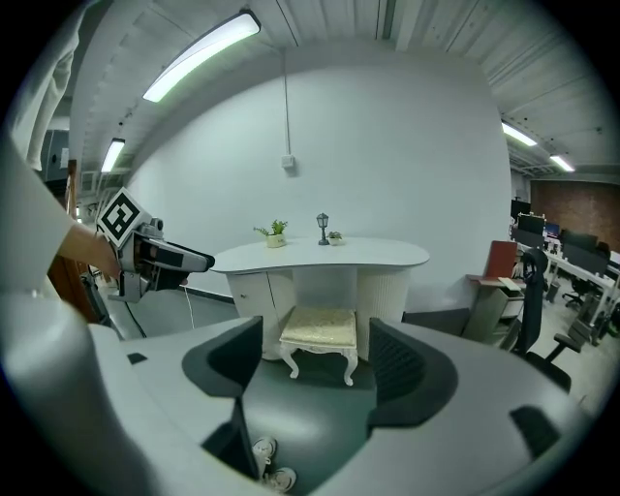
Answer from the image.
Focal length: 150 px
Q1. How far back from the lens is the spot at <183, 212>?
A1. 56.0 in

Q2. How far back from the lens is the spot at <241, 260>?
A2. 29.6 in

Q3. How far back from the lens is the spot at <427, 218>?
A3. 38.1 in

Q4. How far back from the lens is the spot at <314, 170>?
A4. 41.1 in

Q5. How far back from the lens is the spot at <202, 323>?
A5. 49.2 in

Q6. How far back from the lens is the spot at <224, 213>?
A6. 50.9 in

